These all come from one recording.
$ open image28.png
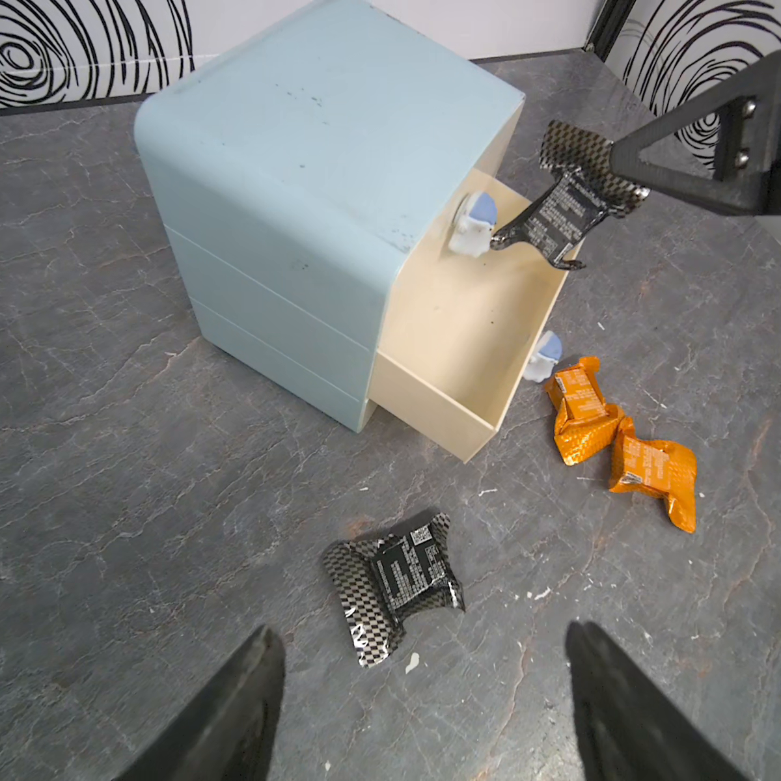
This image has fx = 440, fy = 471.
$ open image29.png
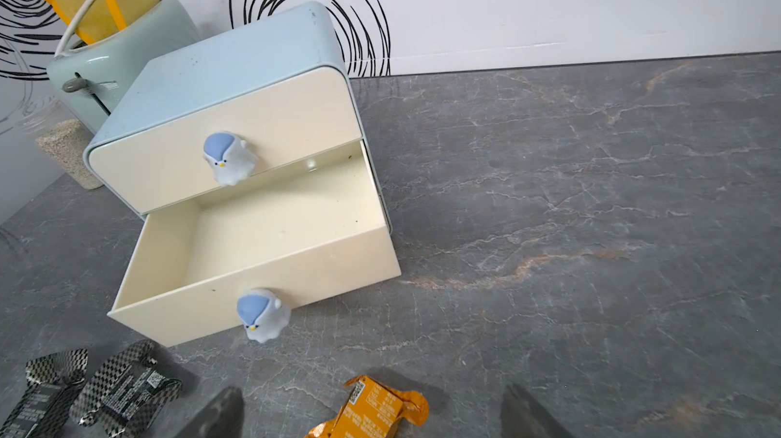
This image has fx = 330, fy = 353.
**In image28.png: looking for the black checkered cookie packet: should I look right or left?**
Right.

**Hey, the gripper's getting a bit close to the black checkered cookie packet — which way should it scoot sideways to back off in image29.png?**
Right.

